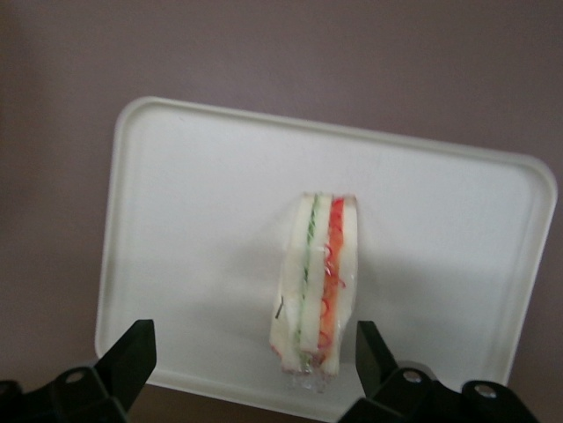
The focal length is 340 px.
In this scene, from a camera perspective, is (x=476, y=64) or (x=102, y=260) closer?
(x=476, y=64)

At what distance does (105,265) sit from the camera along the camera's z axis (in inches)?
12.77

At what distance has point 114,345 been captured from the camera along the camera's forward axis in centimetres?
12.3

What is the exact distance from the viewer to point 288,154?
0.30 meters

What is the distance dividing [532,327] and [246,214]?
0.27 metres

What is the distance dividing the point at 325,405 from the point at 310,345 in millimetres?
130

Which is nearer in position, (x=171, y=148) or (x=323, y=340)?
(x=323, y=340)

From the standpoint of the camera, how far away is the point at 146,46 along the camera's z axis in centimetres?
30.1

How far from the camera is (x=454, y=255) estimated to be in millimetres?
296

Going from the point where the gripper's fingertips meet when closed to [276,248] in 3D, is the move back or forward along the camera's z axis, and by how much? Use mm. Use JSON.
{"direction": "forward", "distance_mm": 145}

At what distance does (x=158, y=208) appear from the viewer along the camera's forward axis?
314 millimetres

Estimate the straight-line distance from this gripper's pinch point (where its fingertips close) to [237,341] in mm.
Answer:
174

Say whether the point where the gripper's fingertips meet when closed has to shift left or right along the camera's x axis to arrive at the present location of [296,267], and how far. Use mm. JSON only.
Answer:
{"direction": "right", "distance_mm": 22}

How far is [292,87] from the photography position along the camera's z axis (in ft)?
0.96

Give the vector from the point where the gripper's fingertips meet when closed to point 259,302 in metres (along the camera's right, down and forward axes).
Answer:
(-0.010, 0.028, 0.152)

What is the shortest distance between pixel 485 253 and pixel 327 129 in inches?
6.83

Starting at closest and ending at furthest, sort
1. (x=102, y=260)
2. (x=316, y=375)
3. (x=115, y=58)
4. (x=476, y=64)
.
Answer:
1. (x=316, y=375)
2. (x=476, y=64)
3. (x=115, y=58)
4. (x=102, y=260)

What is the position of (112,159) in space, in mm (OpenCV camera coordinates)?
(-159, -52, 314)

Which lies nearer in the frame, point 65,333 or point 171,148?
point 171,148

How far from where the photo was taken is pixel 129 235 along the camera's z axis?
0.32 m

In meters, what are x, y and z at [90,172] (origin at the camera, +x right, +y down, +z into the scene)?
(-0.181, -0.041, 0.318)

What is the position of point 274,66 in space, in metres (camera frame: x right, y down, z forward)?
(-0.008, -0.129, 0.293)

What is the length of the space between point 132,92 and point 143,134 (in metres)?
0.04

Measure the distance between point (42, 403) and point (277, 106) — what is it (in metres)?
0.26

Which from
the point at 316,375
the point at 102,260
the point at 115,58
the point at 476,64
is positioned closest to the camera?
the point at 316,375

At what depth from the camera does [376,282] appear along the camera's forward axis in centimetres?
30.4

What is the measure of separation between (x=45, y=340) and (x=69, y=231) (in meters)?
0.12
